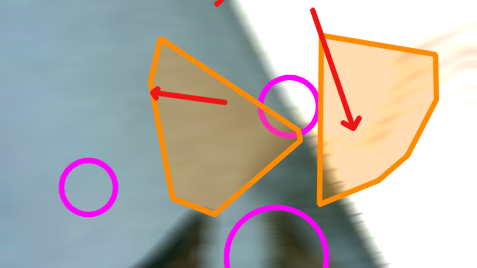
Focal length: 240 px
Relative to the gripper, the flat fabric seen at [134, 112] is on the left.
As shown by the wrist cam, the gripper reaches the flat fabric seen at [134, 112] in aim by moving up.
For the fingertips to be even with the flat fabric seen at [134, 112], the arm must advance 68 mm.
